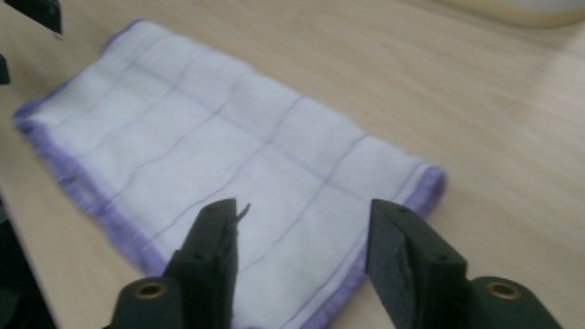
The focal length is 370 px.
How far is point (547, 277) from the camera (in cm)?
14.6
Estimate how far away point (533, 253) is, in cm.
15.3
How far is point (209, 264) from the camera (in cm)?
7.2
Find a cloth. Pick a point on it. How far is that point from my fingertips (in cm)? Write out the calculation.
Where the fingertips would meet: pixel (297, 223), depth ~ 11.2 cm
Cloth: pixel (171, 132), depth ~ 23.5 cm
Forward = object depth - fingertip depth = 23.5 - 11.2 = 12.3 cm
Right of the fingertips ~ -7.2 cm
Down from the fingertips ~ -5.1 cm
Straight-line distance = sqrt(forward**2 + right**2 + down**2) = sqrt(12.3**2 + (-7.2)**2 + (-5.1)**2) = 15.1 cm
